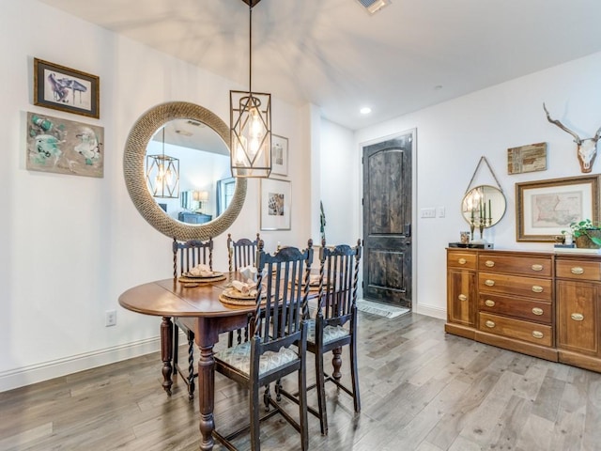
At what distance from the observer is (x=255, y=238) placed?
3.42m

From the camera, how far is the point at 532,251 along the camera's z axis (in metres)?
2.68

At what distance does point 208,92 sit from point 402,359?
10.6 feet

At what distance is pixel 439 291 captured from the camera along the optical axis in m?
3.66

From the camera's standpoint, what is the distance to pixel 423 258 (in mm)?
3822

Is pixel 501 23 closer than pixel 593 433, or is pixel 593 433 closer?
pixel 593 433

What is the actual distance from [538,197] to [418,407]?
2.49 metres

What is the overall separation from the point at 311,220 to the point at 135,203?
2056 mm

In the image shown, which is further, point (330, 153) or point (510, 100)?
point (330, 153)

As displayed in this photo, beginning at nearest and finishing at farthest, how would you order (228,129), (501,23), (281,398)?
(281,398) < (501,23) < (228,129)

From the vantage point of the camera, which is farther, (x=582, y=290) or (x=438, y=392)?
(x=582, y=290)

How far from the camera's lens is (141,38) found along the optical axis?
2494 millimetres

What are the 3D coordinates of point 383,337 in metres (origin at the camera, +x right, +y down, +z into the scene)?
(0.87, 1.17, 2.96)

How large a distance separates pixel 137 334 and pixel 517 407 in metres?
2.92

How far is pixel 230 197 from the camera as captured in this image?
3.17m

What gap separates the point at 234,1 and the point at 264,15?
241 mm

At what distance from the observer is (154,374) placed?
221 cm

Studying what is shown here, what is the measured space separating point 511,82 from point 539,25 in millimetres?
905

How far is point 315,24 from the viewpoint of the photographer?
2.30 metres

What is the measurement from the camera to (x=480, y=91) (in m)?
3.34

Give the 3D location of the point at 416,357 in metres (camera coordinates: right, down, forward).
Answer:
(1.02, 1.16, 2.51)

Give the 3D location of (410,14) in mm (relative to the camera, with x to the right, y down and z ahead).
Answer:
(847, -1617, 2182)

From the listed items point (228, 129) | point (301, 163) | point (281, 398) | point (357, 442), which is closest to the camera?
point (357, 442)
